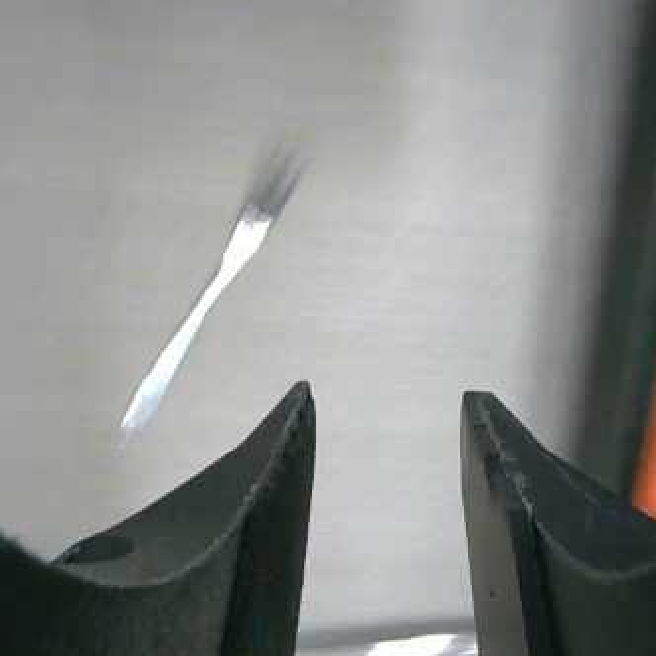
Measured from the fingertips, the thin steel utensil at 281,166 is 0.142 meters away.
